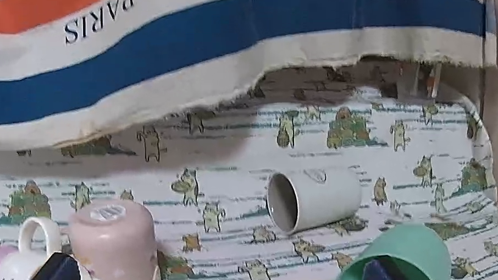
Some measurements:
> Trimming a strip off just one side edge, which side, right or left, would you crop to cut out the white cup at (311, 201) but keep the white mug at (21, 269)?
right
> If the white mug at (21, 269) and the white cup at (311, 201) swapped places, would the white mug at (21, 269) look smaller to the camera afterward?
yes
> If a horizontal line sweeps down the photo from its top edge, which would it touch first, the white cup at (311, 201) or the pink cup at (119, 251)?
the white cup
> Swiping on a touchscreen showing this image from the white mug at (21, 269) straight over to the white cup at (311, 201), would the swipe go left or right?
right
> Suppose both were swapped for identical balls at the same spots. Which ball would appear tinier, the pink cup at (119, 251) or the white cup at (311, 201)?
the white cup
